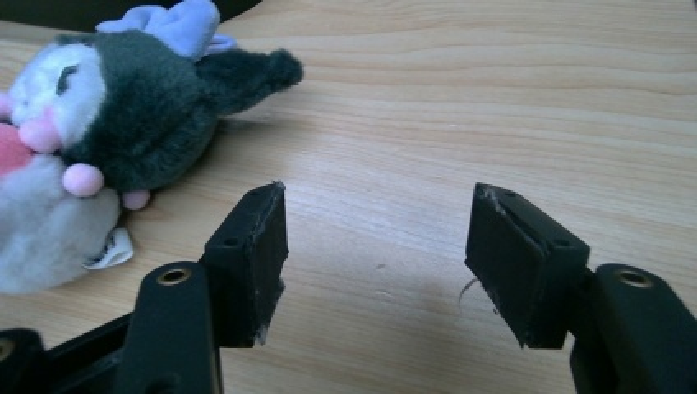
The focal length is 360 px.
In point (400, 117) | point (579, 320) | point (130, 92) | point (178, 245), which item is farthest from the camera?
point (400, 117)

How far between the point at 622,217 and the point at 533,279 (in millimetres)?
89

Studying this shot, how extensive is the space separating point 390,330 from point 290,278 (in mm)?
38

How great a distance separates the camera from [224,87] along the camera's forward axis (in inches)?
4.97

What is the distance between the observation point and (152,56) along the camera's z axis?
115 mm

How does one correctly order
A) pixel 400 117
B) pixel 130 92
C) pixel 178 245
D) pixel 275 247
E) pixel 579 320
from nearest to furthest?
pixel 579 320 < pixel 275 247 < pixel 130 92 < pixel 178 245 < pixel 400 117

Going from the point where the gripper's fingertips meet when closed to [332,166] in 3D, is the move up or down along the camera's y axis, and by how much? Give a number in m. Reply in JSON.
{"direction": "up", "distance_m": 0.019}

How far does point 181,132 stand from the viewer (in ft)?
0.394

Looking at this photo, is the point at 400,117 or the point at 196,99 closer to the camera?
the point at 196,99

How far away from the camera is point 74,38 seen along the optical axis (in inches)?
4.56

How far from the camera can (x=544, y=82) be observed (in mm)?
165

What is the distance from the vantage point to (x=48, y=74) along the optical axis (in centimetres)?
10.8

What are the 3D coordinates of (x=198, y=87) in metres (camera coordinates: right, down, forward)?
(-0.051, -0.037, 0.121)

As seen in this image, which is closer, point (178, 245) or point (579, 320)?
point (579, 320)

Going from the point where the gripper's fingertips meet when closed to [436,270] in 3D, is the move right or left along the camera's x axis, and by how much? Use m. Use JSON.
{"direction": "right", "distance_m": 0.022}

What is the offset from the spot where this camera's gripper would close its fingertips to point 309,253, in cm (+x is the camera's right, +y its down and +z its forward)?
(-2.3, 1.4, 1.7)

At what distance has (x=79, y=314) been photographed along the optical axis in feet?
0.399

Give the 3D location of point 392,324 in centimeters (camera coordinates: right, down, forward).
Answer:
(1.4, 4.2, 11.6)

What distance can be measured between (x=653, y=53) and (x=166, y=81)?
0.710 ft

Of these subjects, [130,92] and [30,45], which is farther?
[30,45]

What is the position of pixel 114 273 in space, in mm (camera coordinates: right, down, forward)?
(-85, 28, 129)

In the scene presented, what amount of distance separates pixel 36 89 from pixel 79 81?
0.015m

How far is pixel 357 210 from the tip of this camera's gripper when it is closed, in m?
0.025

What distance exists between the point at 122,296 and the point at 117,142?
5.4 centimetres

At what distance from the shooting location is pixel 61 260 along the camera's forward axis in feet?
0.359

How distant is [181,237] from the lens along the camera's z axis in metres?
0.135

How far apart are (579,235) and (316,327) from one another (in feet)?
0.325
